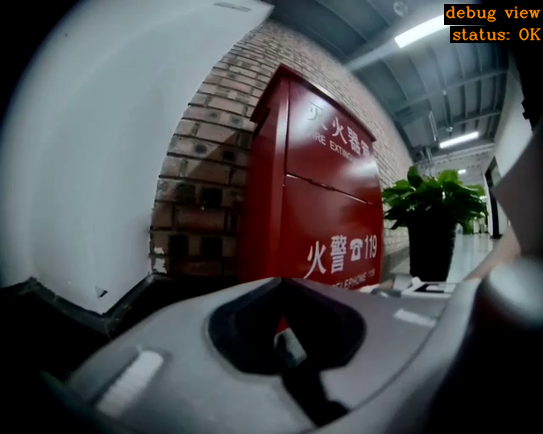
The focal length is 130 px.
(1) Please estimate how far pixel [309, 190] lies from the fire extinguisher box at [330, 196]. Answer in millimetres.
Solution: 44
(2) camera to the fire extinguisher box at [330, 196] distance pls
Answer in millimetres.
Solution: 187
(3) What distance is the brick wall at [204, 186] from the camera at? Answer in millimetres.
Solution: 281
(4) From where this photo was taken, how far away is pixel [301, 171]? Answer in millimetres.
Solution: 164
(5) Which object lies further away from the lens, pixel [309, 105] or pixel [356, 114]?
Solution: pixel [356, 114]
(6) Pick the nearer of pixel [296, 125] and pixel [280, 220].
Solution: pixel [280, 220]
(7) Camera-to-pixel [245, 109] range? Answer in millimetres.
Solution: 340
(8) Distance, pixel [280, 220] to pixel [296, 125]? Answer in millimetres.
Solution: 145
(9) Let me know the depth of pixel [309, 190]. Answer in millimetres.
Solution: 167
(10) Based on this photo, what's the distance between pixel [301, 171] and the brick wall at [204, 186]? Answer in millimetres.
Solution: 240
